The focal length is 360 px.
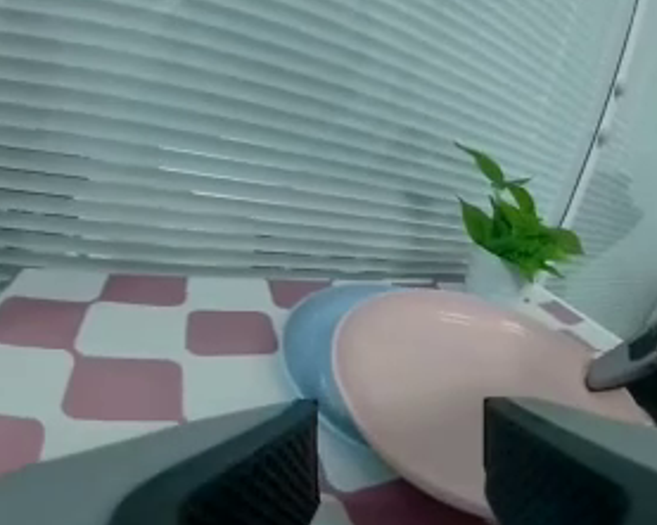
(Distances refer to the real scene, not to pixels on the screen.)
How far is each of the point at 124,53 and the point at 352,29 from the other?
0.821 ft

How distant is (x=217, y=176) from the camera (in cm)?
41.1

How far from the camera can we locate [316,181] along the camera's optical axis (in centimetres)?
45.3

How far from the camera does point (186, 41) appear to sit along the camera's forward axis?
33.0 centimetres

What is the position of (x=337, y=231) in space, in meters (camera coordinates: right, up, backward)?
(0.012, 0.043, -0.498)

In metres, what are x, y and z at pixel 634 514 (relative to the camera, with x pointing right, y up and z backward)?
(0.050, -0.046, -0.041)

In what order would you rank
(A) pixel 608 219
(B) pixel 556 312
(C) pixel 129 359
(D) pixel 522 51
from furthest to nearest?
(A) pixel 608 219 → (B) pixel 556 312 → (D) pixel 522 51 → (C) pixel 129 359

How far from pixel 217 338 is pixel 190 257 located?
146 millimetres

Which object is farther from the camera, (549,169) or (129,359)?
(549,169)

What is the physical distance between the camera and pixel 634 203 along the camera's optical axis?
2.435 ft

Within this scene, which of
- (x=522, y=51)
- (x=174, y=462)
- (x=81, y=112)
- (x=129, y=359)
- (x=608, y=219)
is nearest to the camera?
(x=174, y=462)

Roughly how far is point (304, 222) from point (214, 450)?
15.85 inches

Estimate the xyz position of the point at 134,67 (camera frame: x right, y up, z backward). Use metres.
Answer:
(-0.207, 0.192, -0.328)

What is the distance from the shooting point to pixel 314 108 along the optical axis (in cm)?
40.7

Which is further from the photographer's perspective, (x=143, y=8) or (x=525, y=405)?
(x=143, y=8)

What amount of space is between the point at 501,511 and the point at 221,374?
249 mm

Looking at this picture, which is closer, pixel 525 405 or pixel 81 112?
pixel 525 405

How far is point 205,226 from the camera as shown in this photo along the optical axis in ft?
1.421

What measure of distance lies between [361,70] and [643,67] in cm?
69.7

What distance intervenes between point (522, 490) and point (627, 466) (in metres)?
0.039

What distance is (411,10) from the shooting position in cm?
37.8

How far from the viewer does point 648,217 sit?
2.675 feet

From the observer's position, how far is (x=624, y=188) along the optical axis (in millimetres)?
693
